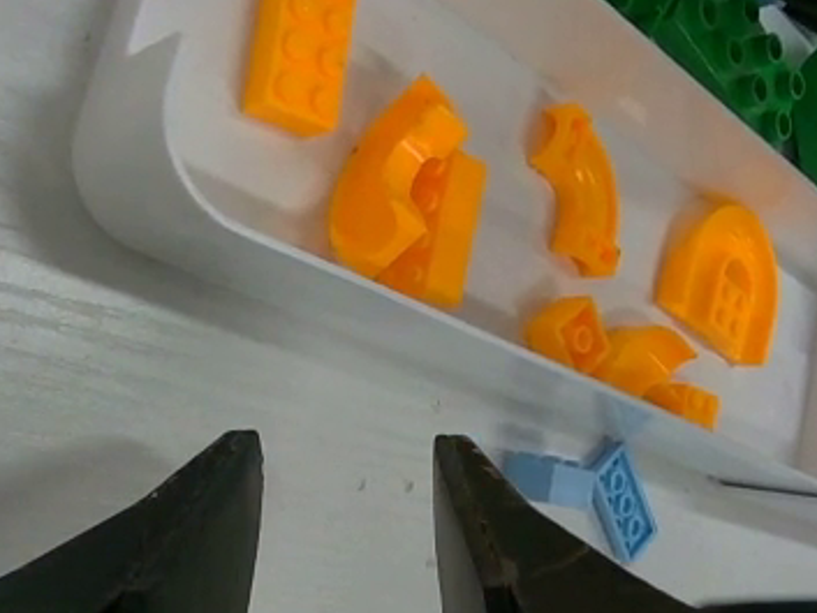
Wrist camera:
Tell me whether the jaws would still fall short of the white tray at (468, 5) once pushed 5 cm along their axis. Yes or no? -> Yes
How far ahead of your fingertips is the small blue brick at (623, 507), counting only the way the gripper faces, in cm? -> 4.3 cm
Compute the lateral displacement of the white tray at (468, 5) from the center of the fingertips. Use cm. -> 2.3 cm right
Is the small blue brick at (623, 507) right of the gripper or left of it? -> Right
